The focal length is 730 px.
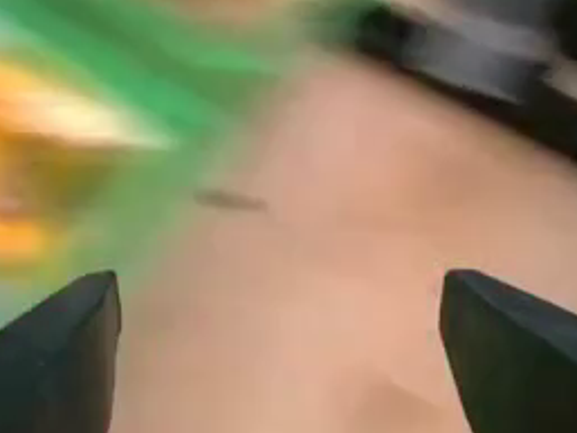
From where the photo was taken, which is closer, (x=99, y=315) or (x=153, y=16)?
(x=99, y=315)

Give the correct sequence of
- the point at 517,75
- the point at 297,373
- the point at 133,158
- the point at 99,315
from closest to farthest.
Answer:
the point at 99,315 → the point at 133,158 → the point at 297,373 → the point at 517,75

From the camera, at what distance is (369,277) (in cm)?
46.7

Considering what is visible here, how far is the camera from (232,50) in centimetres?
24.4

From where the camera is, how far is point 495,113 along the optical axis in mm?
639

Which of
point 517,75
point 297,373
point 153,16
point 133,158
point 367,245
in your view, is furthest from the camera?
point 517,75

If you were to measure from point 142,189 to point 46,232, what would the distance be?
1.23 inches

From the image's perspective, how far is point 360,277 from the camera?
464mm

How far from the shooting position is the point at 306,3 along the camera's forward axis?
0.894 ft

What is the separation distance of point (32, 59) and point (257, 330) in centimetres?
24.2

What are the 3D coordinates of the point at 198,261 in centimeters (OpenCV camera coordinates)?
(-5.4, 2.6, 42.7)

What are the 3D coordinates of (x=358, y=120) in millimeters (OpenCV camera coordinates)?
(52, -75, 566)

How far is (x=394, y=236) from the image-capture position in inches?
19.55

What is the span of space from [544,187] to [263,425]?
32.7 cm

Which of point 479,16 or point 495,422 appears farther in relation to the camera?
point 479,16

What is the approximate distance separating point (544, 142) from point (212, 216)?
32.6cm

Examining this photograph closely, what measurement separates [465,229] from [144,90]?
1.174 feet

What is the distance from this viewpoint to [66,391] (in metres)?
0.08

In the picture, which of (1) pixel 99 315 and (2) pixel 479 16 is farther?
(2) pixel 479 16

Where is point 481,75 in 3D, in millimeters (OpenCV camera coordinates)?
(170, -127, 659)

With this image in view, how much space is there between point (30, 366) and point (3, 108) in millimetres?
141

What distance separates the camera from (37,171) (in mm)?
190

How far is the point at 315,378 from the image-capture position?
0.41 meters
